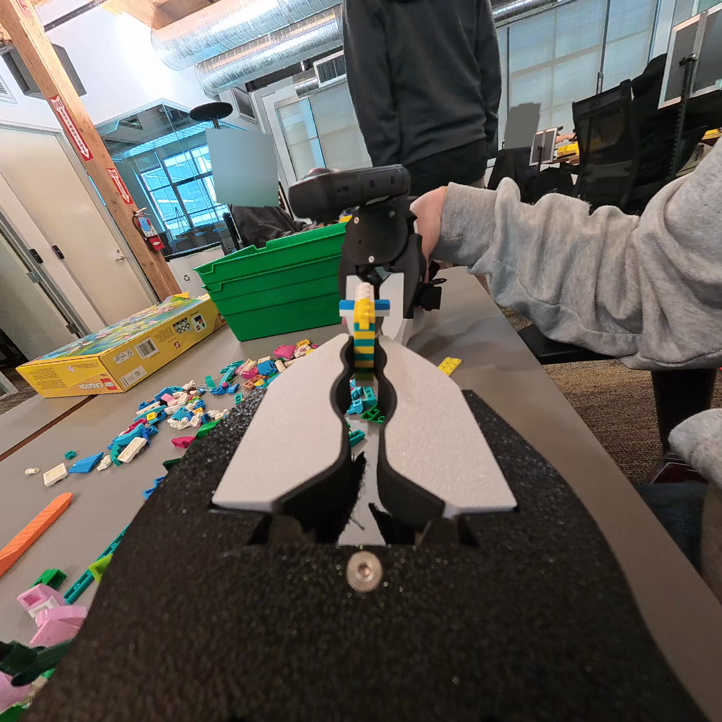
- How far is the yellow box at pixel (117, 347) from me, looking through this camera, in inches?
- Approx. 16.9 inches.
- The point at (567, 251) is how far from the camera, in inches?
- Approx. 11.0 inches.
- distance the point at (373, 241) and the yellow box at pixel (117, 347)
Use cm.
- Approx. 39.8 centimetres.
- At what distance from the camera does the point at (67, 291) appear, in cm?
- Approx. 353.4 centimetres.
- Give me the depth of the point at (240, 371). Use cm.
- Approx. 39.6 centimetres.
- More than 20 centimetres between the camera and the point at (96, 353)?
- Yes.
